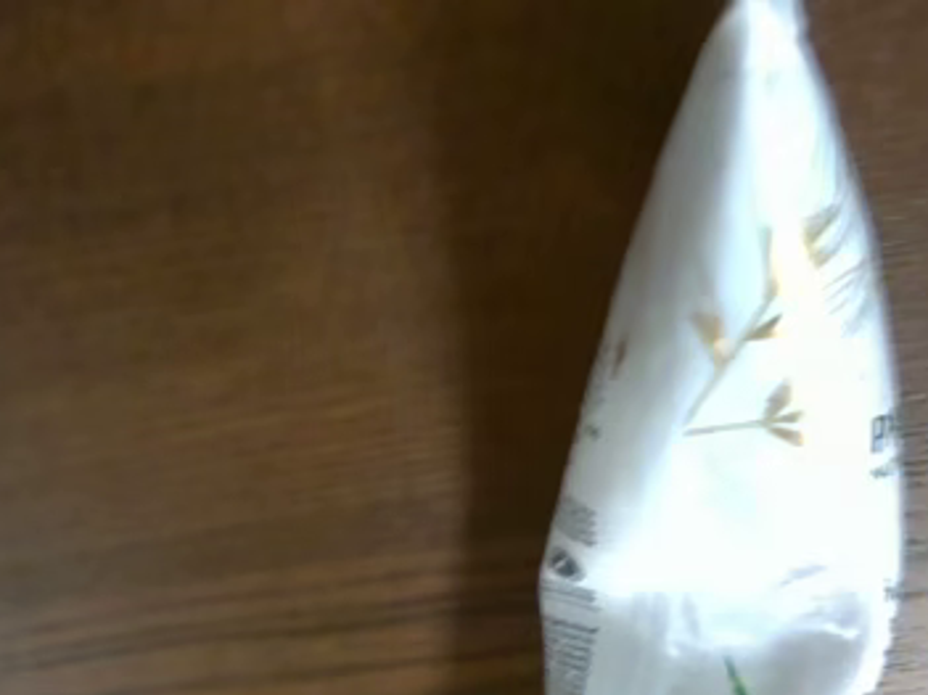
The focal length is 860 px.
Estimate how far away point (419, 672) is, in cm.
19.7
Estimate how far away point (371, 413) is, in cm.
17.8
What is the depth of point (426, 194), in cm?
16.6
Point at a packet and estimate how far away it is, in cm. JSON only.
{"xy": [720, 566], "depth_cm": 14.5}
